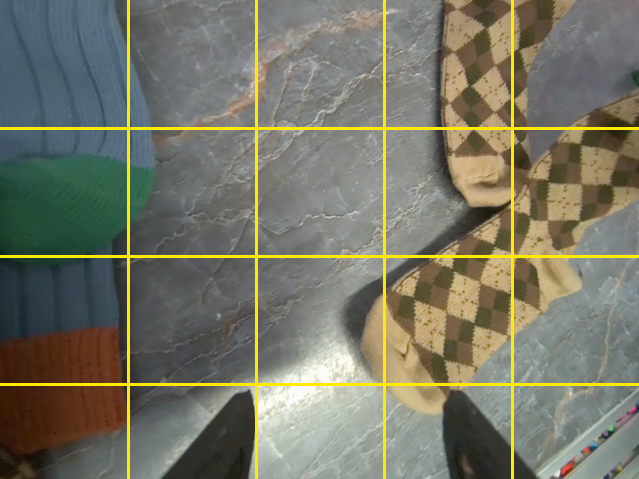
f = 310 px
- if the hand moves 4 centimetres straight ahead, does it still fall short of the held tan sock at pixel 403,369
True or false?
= true
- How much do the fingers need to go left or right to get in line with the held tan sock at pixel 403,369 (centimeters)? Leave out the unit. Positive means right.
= +3.3
